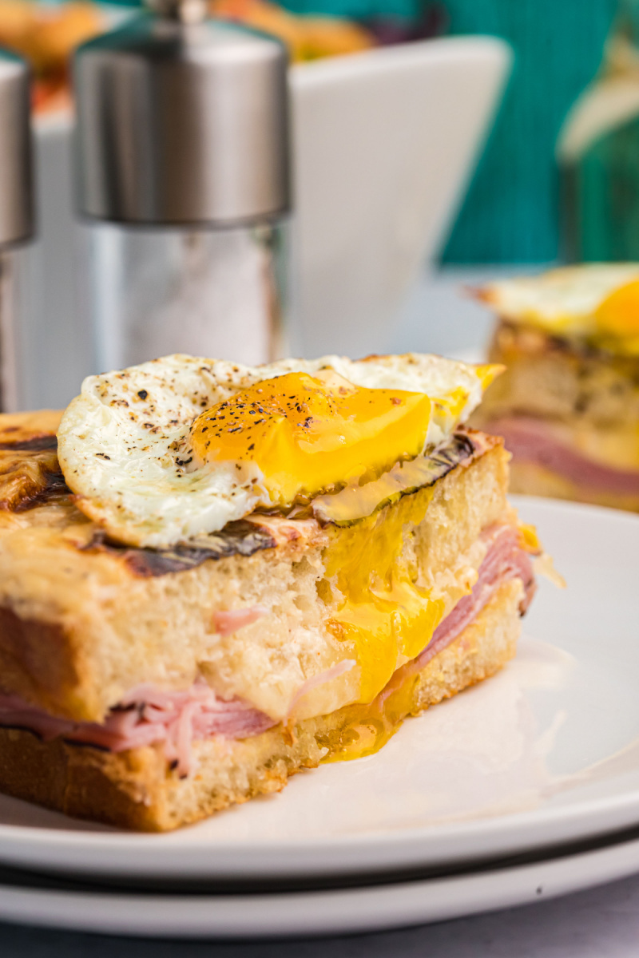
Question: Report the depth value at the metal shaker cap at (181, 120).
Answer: 53.4 centimetres.

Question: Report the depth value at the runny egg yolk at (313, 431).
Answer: 36.1 centimetres.

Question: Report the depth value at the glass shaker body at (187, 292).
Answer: 55.0 centimetres.

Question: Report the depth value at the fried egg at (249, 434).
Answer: 35.8 centimetres.

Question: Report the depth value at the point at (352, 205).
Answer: 65.2 centimetres.

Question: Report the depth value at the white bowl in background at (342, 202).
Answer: 64.9 centimetres.

